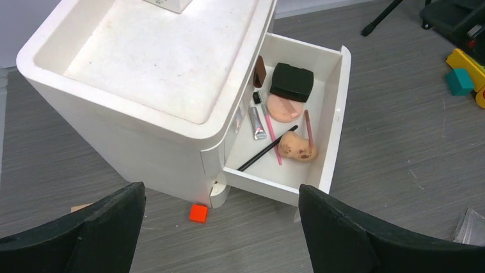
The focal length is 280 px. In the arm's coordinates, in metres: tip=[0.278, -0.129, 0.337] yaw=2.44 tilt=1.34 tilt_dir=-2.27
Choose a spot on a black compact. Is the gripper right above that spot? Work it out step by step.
Black compact: at (292, 81)
Where the gripper would land: (222, 259)
Error right in the image: about 0.111 m
Error up in the image: about 0.252 m
Image right, in the arm's axes = (cos(yaw), sin(yaw)) = (cos(2.44), sin(2.44)) = (-0.764, 0.645)
Image up, in the arm's axes = (-sin(yaw), cos(yaw)) = (-0.645, -0.764)
Move = error right * image right + error up * image up = 0.111 * (-0.764, 0.645) + 0.252 * (-0.645, -0.764) = (-0.247, -0.121) m
Target = tip + move = (0.278, -0.129) + (-0.247, -0.121) = (0.031, -0.250) m
Length of the move = sqrt((-0.247)^2 + (-0.121)^2) = 0.275 m
Lined up (within 0.02 m)? 0.275 >= 0.02, so no
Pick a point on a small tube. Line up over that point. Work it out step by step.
Small tube: at (260, 134)
Where the gripper would land: (222, 259)
Error right in the image: about 0.058 m
Error up in the image: about 0.170 m
Image right, in the arm's axes = (cos(yaw), sin(yaw)) = (cos(2.44), sin(2.44)) = (-0.764, 0.645)
Image up, in the arm's axes = (-sin(yaw), cos(yaw)) = (-0.645, -0.764)
Move = error right * image right + error up * image up = 0.058 * (-0.764, 0.645) + 0.170 * (-0.645, -0.764) = (-0.154, -0.092) m
Target = tip + move = (0.278, -0.129) + (-0.154, -0.092) = (0.124, -0.221) m
Length of the move = sqrt((-0.154)^2 + (-0.092)^2) = 0.179 m
Already lined up (within 0.02 m)? 0.179 >= 0.02, so no
